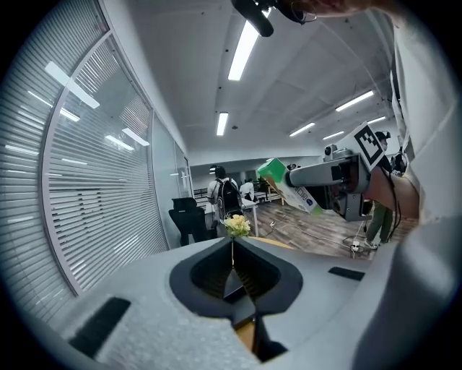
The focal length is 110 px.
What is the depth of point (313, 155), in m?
5.611
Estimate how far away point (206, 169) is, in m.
5.015
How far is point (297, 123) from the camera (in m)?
4.459
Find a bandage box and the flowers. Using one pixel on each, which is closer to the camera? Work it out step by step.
Bandage box: at (283, 186), depth ≈ 15.5 cm
Flowers: at (237, 226), depth ≈ 51.8 cm
Compare the depths: 15.5 < 51.8
Answer: bandage box
